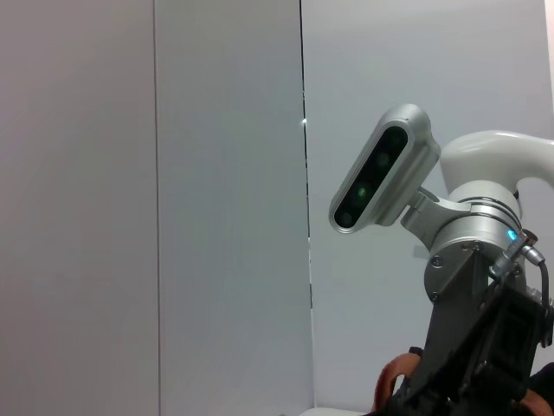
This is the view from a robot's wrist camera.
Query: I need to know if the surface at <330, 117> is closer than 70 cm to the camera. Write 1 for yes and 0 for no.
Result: 0
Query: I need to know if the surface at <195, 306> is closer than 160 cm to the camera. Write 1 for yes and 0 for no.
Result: 1
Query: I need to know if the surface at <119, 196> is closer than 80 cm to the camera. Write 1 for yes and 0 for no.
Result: 1
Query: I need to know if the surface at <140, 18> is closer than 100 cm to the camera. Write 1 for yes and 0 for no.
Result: 1
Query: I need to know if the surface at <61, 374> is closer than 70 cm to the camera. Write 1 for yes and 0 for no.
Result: 1
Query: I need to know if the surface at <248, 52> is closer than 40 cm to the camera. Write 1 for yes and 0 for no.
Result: 0
